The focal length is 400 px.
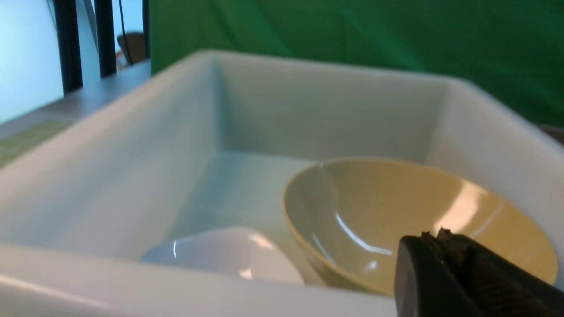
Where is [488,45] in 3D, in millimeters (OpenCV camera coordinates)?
(331, -192, 649)

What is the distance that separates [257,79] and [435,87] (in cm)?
25.8

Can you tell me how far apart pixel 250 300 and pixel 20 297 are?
0.103 meters

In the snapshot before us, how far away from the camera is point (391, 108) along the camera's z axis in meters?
0.590

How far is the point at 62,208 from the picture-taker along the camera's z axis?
0.271 metres

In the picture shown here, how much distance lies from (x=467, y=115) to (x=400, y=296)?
462 millimetres

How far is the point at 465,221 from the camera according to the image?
40.0 centimetres

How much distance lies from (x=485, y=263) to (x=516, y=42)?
0.668 m

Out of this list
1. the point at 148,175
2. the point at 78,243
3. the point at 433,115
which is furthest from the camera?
the point at 433,115

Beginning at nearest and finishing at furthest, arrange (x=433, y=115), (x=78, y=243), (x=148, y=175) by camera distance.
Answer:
1. (x=78, y=243)
2. (x=148, y=175)
3. (x=433, y=115)

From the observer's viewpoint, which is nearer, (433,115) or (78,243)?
(78,243)

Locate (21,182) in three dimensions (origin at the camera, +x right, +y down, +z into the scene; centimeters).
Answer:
(-15.8, 1.1, 24.1)

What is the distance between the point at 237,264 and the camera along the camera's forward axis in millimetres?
360

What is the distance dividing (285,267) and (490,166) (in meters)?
0.257

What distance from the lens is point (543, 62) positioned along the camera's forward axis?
2.113 feet

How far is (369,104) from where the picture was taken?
1.942 feet

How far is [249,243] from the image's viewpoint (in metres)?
0.372

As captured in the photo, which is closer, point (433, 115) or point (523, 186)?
point (523, 186)

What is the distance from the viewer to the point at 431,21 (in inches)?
25.53

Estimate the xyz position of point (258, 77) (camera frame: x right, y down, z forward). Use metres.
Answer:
(-0.038, -0.129, 0.596)

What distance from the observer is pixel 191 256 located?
0.370m

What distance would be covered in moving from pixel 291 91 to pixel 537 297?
533mm
